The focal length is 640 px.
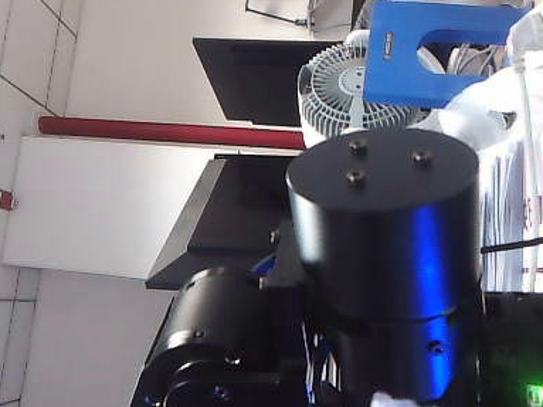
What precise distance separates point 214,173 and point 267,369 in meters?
1.324

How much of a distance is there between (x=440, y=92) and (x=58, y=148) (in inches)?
115.79

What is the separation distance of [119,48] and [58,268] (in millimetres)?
1419

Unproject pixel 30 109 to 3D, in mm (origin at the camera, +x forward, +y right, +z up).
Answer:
(3500, -1351, 524)

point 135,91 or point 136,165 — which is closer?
point 136,165

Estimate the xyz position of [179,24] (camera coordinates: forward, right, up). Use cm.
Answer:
(387.8, -56.2, 109.5)

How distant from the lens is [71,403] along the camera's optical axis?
3520 millimetres

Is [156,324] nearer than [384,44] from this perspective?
No

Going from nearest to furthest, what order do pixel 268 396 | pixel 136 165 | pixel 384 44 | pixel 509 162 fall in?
pixel 268 396 → pixel 509 162 → pixel 384 44 → pixel 136 165

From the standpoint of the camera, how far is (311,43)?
1.437m

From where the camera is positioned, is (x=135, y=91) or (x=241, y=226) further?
(x=135, y=91)

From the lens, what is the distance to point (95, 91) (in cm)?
386.3

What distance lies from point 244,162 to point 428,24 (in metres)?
0.742

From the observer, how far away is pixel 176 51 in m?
3.850

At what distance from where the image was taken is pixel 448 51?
1.119 metres

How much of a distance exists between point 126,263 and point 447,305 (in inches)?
128.30

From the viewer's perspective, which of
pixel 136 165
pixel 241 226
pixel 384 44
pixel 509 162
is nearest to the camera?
pixel 509 162

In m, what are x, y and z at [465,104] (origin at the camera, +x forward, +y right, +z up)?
(0.837, 0.243, 0.126)

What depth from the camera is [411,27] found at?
0.871m

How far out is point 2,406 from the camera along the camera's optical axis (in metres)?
3.427

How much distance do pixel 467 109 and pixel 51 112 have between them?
330.0 cm

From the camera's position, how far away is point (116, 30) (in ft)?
12.854

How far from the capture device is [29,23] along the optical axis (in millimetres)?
3411
